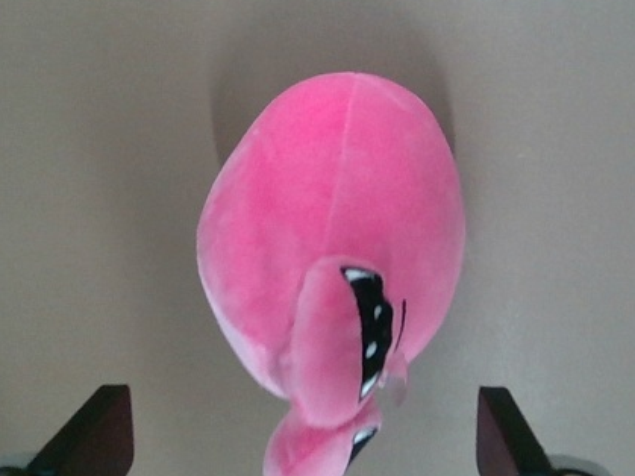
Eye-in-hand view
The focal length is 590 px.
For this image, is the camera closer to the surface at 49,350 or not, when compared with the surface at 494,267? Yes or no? No.
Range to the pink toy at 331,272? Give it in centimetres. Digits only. 22.1
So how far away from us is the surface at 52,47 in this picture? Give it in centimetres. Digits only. 38.7
